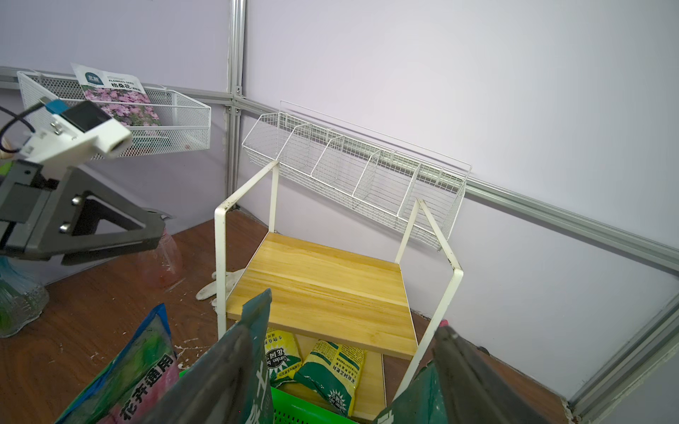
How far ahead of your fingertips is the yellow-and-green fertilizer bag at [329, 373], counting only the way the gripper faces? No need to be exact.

196 mm

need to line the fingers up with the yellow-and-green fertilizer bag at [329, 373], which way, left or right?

left

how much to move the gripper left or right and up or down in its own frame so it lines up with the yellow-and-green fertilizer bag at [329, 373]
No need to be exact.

left by 24 mm, down by 356 mm

